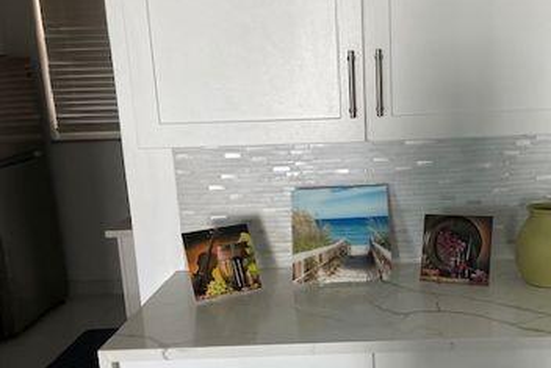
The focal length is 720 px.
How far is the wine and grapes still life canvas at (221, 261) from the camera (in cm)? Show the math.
Endpoints: (187, 267), (255, 253)
Actual size ≈ 18.6 cm
Size in pixels = √((255 − 187)² + (267 − 253)²) = 69 px
Distance = focal length × actual size ÷ size in pixels = 720 × 18.6 ÷ 69 = 194.1 cm
